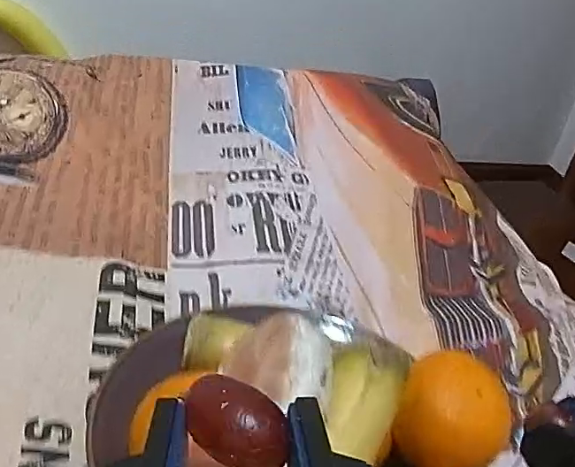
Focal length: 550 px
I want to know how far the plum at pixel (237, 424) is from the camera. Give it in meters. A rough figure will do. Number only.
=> 0.11
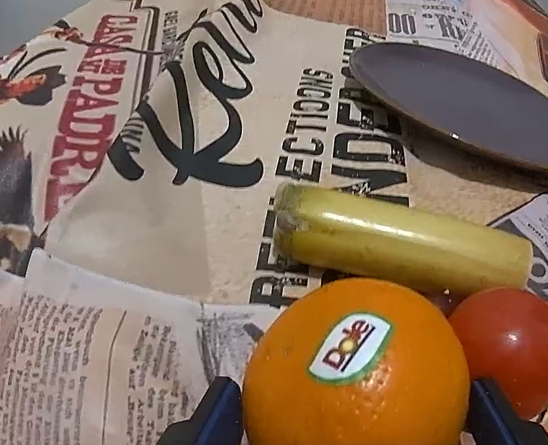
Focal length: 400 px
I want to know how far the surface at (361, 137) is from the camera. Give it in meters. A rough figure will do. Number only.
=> 0.23
